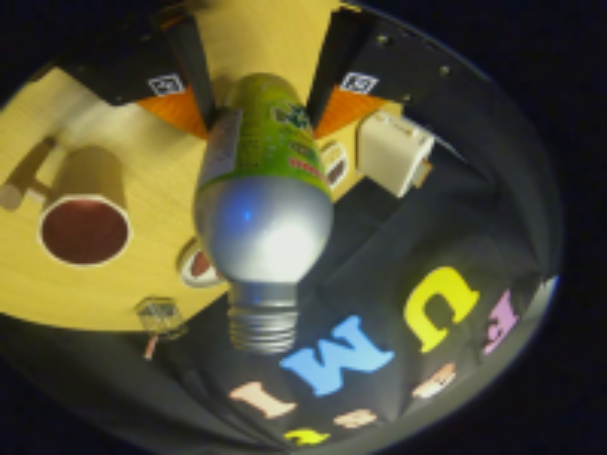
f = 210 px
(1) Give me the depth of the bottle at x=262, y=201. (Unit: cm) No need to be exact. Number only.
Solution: 7
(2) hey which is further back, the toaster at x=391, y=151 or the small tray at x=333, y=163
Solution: small tray
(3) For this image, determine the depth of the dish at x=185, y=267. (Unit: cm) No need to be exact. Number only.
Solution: 34
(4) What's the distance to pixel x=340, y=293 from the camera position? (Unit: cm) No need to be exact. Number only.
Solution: 63
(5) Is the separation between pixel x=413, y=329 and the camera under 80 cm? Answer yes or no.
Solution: yes
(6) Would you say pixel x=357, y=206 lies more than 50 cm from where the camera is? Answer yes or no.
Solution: yes
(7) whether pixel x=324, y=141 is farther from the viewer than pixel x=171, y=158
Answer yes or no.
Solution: yes
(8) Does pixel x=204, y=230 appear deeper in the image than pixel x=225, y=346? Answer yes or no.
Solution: no
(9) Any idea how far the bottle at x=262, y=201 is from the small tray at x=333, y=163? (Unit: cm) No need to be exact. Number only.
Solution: 39
